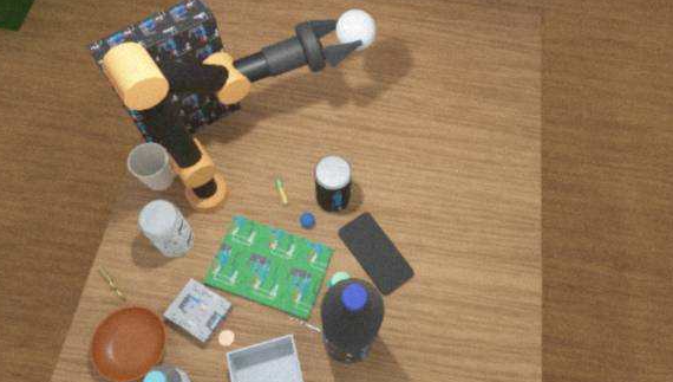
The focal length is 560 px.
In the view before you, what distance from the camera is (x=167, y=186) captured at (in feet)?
3.58

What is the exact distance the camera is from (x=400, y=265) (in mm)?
1028

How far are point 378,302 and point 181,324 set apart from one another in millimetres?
387

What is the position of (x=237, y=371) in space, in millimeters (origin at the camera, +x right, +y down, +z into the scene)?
(-163, 301, 962)

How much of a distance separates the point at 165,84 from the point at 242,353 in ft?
1.54

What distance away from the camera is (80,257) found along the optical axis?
1.80m

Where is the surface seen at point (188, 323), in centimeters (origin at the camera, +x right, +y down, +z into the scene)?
(-24.7, 22.1, 97.0)

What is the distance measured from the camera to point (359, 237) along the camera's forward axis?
105.0 centimetres

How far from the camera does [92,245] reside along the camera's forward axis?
1.81m

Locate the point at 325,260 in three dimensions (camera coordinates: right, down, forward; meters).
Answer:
(-0.019, 0.127, 1.031)

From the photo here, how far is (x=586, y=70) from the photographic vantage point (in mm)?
2088

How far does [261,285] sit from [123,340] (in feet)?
0.80

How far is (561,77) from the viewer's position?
6.803 feet

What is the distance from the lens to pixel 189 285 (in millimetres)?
996

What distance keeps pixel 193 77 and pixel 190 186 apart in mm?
225

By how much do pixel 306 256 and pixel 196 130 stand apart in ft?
1.14

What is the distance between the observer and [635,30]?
216.8cm
